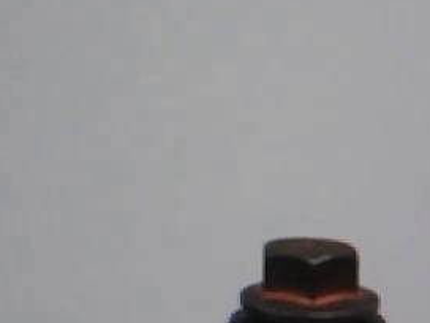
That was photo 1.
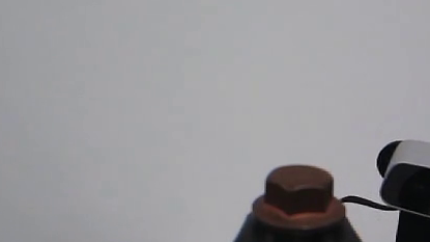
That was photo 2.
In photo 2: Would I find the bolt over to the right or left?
right
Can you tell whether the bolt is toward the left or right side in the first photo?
right
